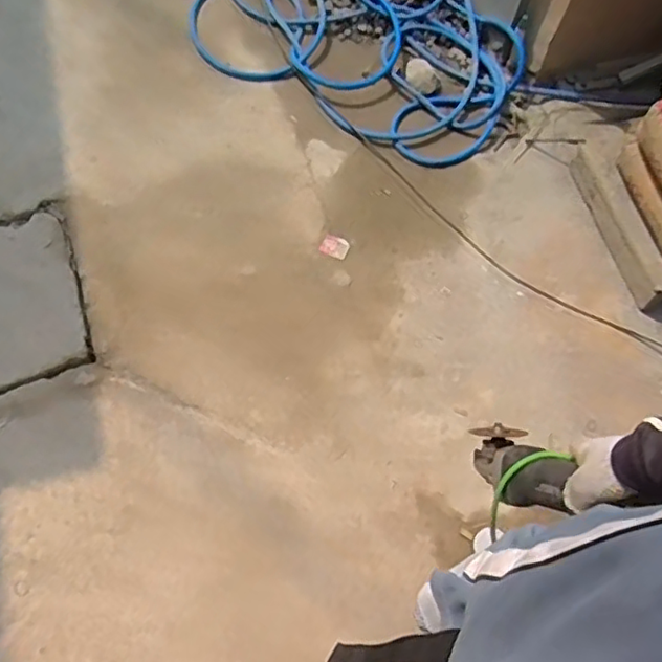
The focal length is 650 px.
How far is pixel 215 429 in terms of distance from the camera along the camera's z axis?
1.561m

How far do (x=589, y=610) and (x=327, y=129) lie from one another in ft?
5.787

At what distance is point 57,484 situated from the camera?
4.907 feet

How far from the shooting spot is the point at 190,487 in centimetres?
150.2

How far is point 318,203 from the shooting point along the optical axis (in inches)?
70.02

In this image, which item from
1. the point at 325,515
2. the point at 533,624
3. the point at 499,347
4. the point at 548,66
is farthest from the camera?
the point at 548,66

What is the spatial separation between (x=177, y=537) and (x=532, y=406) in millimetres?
893

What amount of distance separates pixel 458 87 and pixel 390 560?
1370 mm

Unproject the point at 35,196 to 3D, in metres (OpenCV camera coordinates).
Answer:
(-0.837, -0.381, 1.839)

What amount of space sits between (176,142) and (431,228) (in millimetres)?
778

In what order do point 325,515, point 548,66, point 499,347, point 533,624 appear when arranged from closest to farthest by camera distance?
point 533,624, point 325,515, point 499,347, point 548,66

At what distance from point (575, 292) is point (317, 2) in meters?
1.218

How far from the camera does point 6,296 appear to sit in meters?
1.681

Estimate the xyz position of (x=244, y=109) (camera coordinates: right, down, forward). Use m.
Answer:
(-0.257, -0.660, 1.936)

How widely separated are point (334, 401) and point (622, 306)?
2.502ft

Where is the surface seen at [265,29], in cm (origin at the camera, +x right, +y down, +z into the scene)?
(-20.6, -94.6, 204.2)

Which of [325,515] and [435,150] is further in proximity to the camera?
[435,150]

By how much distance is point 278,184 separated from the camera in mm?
1795

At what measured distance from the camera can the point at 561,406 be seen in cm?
158.7

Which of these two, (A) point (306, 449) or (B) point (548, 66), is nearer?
(A) point (306, 449)

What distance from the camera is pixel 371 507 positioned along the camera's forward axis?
148.8cm

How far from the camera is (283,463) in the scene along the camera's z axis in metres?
1.523

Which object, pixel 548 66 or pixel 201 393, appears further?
pixel 548 66
